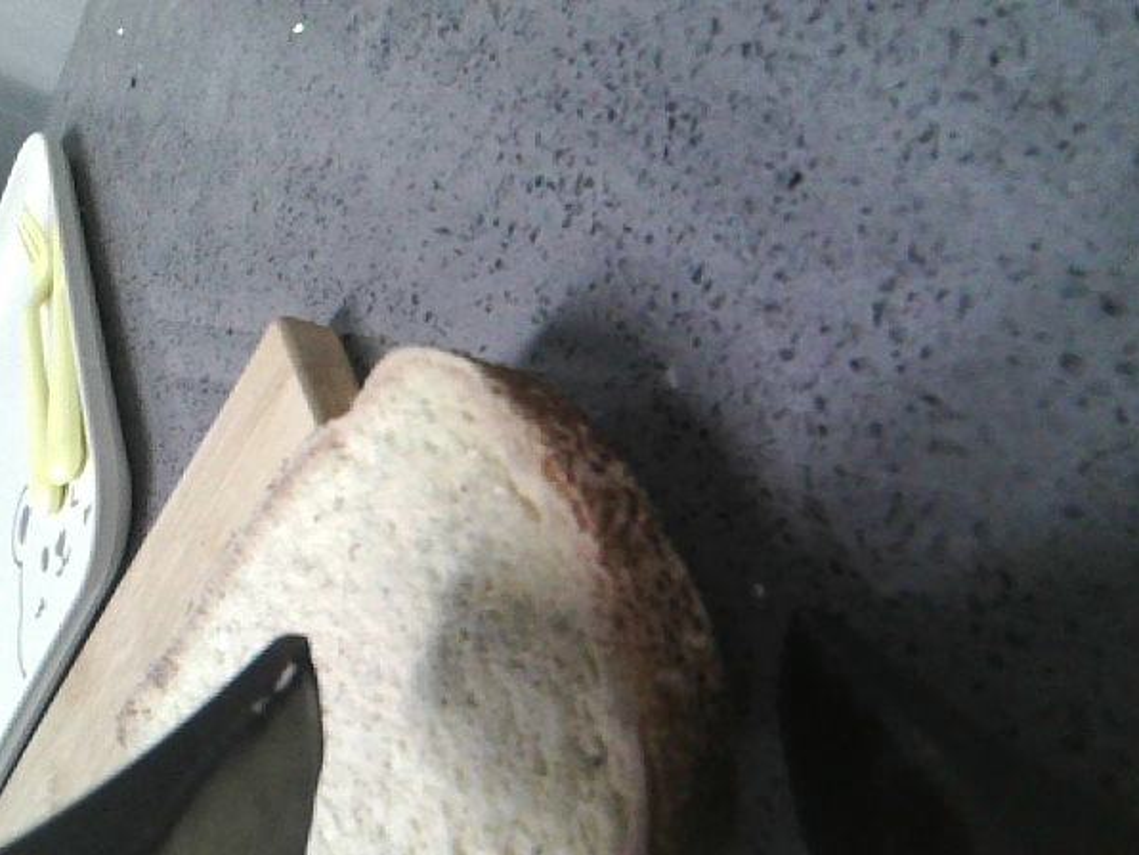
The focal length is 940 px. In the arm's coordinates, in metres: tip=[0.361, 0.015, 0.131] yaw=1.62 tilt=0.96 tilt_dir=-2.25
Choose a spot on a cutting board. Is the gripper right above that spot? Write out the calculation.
Cutting board: at (299, 381)
Where the gripper would land: (573, 695)
Error right in the picture: about -0.102 m
Error up in the picture: about 0.066 m
Picture right, in the arm's axes = (cos(yaw), sin(yaw)) = (cos(1.62), sin(1.62)) = (-0.049, 0.999)
Picture up, in the arm's axes = (-sin(yaw), cos(yaw)) = (-0.999, -0.049)
Move = error right * picture right + error up * picture up = -0.102 * (-0.049, 0.999) + 0.066 * (-0.999, -0.049) = (-0.061, -0.105) m
Goal = tip + move = (0.361, 0.015) + (-0.061, -0.105) = (0.300, -0.090) m
Length of the move = sqrt((-0.061)^2 + (-0.105)^2) = 0.121 m
Lined up (within 0.02 m)? 0.121 >= 0.02, so no
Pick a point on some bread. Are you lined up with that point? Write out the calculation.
Bread: at (484, 584)
Where the gripper would land: (573, 695)
Error right in the picture: about -0.017 m
Error up in the picture: about 0.015 m
Picture right, in the arm's axes = (cos(yaw), sin(yaw)) = (cos(1.62), sin(1.62)) = (-0.049, 0.999)
Picture up, in the arm's axes = (-sin(yaw), cos(yaw)) = (-0.999, -0.049)
Move = error right * picture right + error up * picture up = -0.017 * (-0.049, 0.999) + 0.015 * (-0.999, -0.049) = (-0.014, -0.018) m
Goal = tip + move = (0.361, 0.015) + (-0.014, -0.018) = (0.347, -0.003) m
Length of the move = sqrt((-0.014)^2 + (-0.018)^2) = 0.023 m
Lined up (within 0.02 m)? 0.023 >= 0.02, so no
